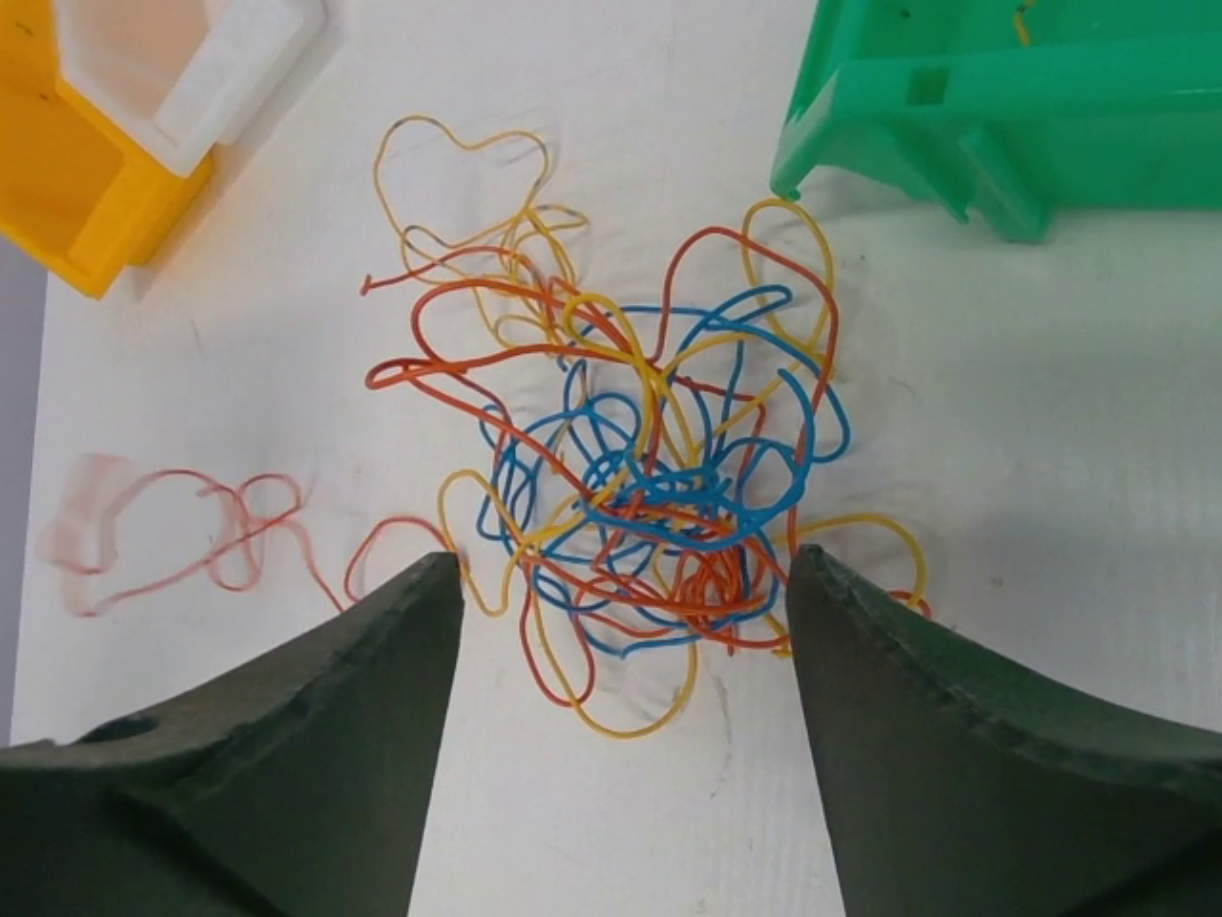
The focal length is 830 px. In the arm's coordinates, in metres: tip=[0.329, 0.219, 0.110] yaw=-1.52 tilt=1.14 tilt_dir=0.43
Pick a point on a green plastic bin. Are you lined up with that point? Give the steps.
Green plastic bin: pixel (1188, 106)
Going straight down, the gripper lands at: (847, 565)
Gap right in the image ~ 0.088 m
Gap up in the image ~ 0.066 m
Image right, in the arm's axes = (cos(yaw), sin(yaw)) = (cos(-1.52), sin(-1.52)) = (0.051, -0.999)
Image up, in the arm's axes = (-sin(yaw), cos(yaw)) = (0.999, 0.051)
Move = gap right * image right + gap up * image up = 0.088 * (0.051, -0.999) + 0.066 * (0.999, 0.051) = (0.070, -0.085) m
Goal = tip + move = (0.329, 0.219) + (0.070, -0.085) = (0.399, 0.134) m
Distance to move = sqrt(0.070**2 + (-0.085)**2) = 0.110 m
Lined up (within 0.02 m)? 0.110 >= 0.02, so no
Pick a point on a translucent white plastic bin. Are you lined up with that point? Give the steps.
Translucent white plastic bin: pixel (199, 85)
Going straight down, the gripper lands at: (847, 565)
Gap right in the image ~ -0.308 m
Gap up in the image ~ 0.236 m
Image right, in the arm's axes = (cos(yaw), sin(yaw)) = (cos(-1.52), sin(-1.52)) = (0.051, -0.999)
Image up, in the arm's axes = (-sin(yaw), cos(yaw)) = (0.999, 0.051)
Move = gap right * image right + gap up * image up = -0.308 * (0.051, -0.999) + 0.236 * (0.999, 0.051) = (0.220, 0.320) m
Goal = tip + move = (0.329, 0.219) + (0.220, 0.320) = (0.549, 0.539) m
Distance to move = sqrt(0.220**2 + 0.320**2) = 0.388 m
Lined up (within 0.02 m)? 0.388 >= 0.02, so no
